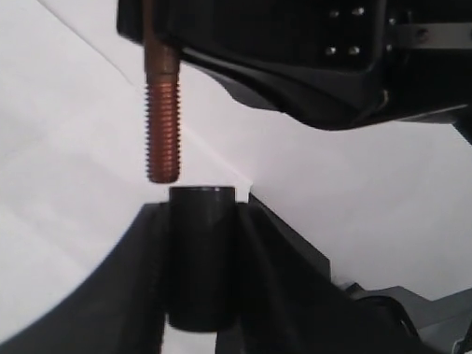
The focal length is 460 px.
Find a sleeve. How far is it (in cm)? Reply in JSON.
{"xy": [201, 236], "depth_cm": 10.5}
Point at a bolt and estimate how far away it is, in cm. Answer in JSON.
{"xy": [159, 95], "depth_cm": 12.9}
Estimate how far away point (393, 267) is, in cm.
76.7
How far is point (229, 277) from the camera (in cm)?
10.7
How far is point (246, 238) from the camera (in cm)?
9.6
